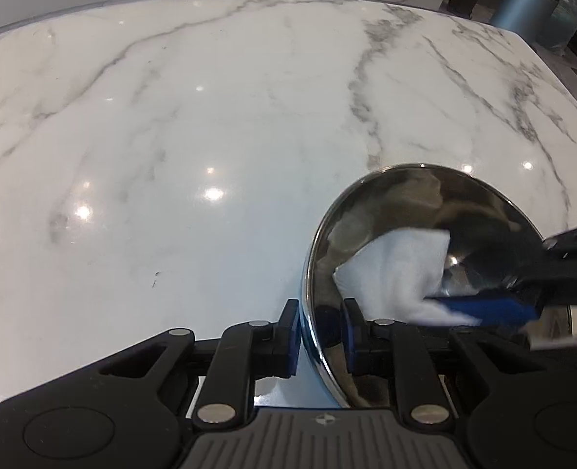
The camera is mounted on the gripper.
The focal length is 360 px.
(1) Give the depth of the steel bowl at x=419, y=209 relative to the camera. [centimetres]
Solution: about 17.3 centimetres
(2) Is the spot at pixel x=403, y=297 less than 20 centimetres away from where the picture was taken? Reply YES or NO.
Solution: YES
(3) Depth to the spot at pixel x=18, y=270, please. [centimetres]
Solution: about 17.0 centimetres
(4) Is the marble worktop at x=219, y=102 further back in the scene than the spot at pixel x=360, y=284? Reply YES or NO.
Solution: YES
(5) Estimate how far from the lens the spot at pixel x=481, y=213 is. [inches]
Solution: about 6.7 inches
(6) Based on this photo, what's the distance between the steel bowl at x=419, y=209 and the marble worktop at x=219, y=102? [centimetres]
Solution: about 16.6 centimetres
